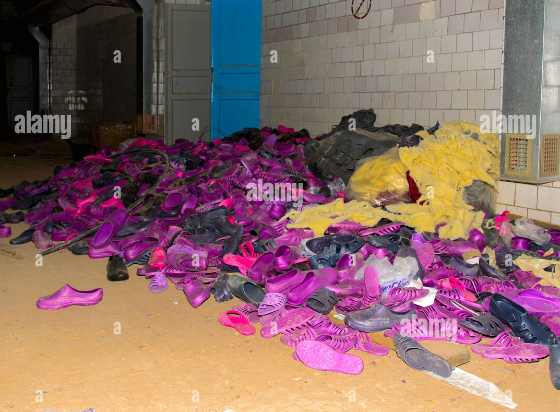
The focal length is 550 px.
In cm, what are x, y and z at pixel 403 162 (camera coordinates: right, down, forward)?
(95, -33, 431)

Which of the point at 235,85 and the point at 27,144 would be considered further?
the point at 27,144

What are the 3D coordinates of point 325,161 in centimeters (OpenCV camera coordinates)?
(43, -42, 523)

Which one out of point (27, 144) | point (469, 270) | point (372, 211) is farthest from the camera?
point (27, 144)

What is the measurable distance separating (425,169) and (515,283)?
3.75 ft

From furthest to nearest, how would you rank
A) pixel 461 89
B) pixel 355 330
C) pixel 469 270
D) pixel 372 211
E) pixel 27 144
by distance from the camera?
pixel 27 144 → pixel 461 89 → pixel 372 211 → pixel 469 270 → pixel 355 330

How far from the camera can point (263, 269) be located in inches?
132

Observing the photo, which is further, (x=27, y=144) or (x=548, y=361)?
(x=27, y=144)

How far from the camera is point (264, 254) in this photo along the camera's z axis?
3396 mm

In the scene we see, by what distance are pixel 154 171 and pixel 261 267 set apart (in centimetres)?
265

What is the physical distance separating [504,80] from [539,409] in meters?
3.42

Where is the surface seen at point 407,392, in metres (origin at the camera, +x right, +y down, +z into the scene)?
(0.51, 0.74, 2.20)

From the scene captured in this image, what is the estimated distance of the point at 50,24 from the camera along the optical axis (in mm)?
14102

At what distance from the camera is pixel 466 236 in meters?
3.90

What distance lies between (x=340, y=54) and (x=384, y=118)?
1211mm

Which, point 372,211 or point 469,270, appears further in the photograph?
point 372,211

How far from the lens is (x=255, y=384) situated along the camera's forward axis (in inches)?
88.8

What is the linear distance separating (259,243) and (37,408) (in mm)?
2003

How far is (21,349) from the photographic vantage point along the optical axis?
2580mm

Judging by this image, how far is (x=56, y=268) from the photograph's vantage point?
3.95 meters

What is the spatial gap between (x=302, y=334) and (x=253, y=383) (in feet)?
1.56

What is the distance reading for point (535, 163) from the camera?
15.1 ft

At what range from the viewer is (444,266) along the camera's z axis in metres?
3.42
